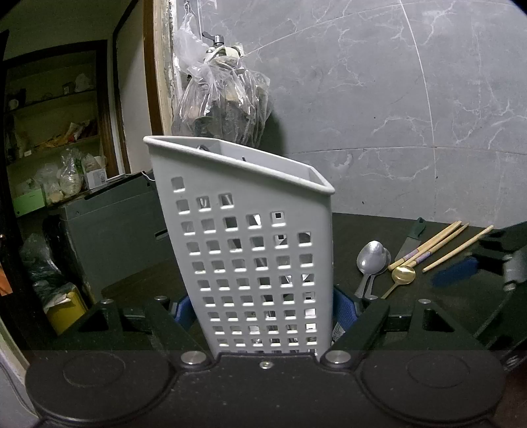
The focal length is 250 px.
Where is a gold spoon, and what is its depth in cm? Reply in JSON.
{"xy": [403, 275], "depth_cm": 24.1}
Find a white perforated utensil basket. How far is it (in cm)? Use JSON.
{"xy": [247, 216], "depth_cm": 9.3}
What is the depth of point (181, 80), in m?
0.588
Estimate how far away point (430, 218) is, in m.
0.401
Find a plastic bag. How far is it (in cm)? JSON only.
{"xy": [70, 180], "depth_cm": 129.4}
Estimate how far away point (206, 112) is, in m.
0.389
